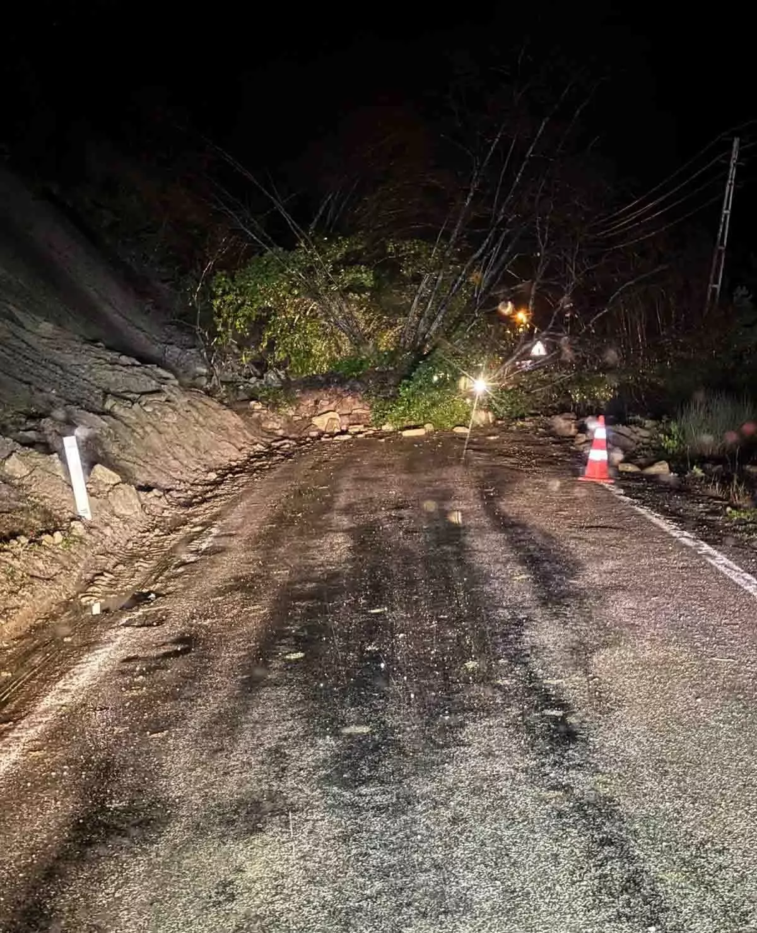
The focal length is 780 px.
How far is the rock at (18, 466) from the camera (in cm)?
806.2
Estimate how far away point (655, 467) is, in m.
10.008
